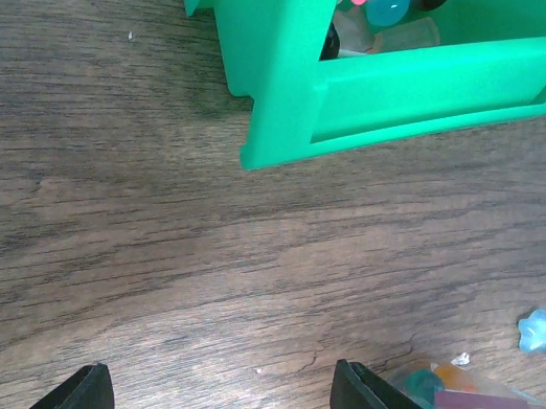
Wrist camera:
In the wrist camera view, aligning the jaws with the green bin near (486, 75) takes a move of 0.076 metres to the right and 0.065 metres up.
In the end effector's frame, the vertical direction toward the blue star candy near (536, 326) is down.
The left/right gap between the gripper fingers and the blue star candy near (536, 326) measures 0.145 metres to the right.
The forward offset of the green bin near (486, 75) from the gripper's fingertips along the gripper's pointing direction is 0.054 metres.
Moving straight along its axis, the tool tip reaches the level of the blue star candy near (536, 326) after 0.081 metres.
